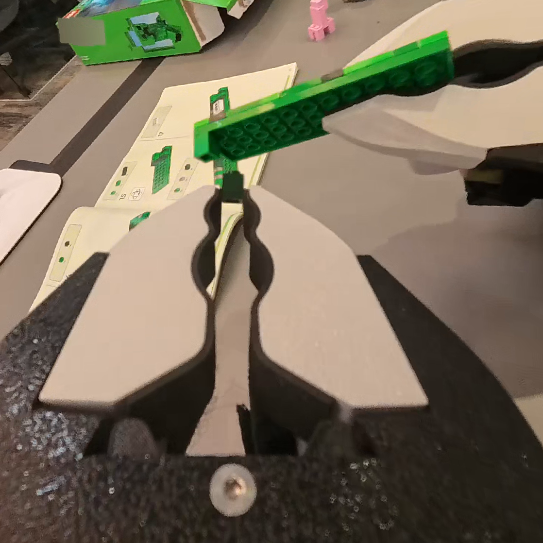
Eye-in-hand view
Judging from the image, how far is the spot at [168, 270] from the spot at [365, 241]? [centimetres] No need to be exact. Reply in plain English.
Around 20 cm.

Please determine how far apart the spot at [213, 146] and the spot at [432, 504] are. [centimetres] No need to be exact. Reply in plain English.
Looks like 14 cm.

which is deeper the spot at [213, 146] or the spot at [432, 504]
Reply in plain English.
The spot at [213, 146] is more distant.

